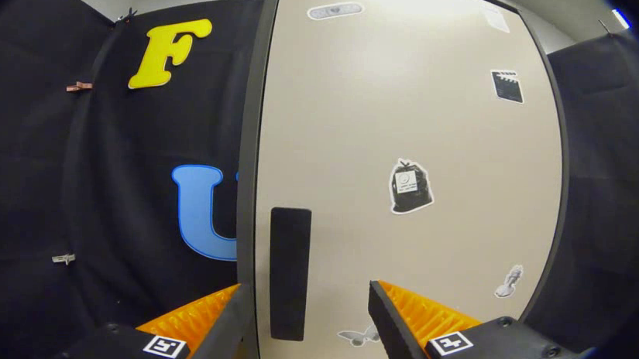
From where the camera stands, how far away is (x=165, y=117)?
644mm

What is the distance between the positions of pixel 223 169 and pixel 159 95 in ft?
1.190

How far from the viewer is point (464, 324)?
78 millimetres

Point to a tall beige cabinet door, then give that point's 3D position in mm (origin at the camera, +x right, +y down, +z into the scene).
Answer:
(407, 146), at (75, -32, 207)

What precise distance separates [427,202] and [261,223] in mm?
144

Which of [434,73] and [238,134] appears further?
[238,134]

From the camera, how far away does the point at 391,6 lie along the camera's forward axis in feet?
0.689

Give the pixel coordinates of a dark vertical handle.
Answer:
(290, 272)

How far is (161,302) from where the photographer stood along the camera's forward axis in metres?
0.636

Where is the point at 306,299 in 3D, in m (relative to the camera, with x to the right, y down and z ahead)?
(-0.011, 0.124, 0.207)

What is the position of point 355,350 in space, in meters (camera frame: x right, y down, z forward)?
(0.040, 0.208, 0.208)

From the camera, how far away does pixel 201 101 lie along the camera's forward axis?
0.656m

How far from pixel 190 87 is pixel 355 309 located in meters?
0.766

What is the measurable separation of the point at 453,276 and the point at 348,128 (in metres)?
0.191

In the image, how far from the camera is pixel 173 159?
25.48 inches

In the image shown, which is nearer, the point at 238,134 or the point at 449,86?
the point at 449,86

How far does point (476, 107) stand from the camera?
0.207m

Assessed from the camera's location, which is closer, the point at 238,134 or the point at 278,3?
the point at 278,3

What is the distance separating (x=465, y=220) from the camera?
0.679 ft
